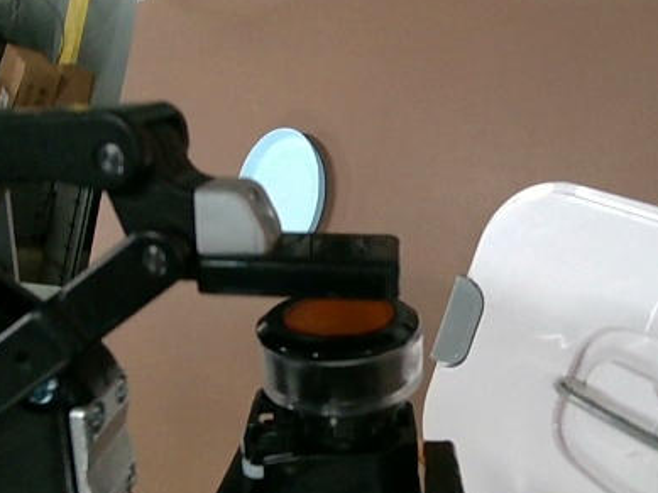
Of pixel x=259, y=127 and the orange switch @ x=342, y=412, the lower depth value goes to the orange switch @ x=342, y=412.
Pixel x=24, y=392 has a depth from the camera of 13.9 centimeters.
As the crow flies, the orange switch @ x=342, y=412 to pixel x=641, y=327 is 30.5 centimeters.
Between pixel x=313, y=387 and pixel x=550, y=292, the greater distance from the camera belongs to pixel x=550, y=292.
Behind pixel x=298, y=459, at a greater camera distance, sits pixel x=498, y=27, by 53.5 centimeters.
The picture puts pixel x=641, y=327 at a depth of 37.3 centimeters.
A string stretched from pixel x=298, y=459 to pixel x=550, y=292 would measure 32.4 centimeters.
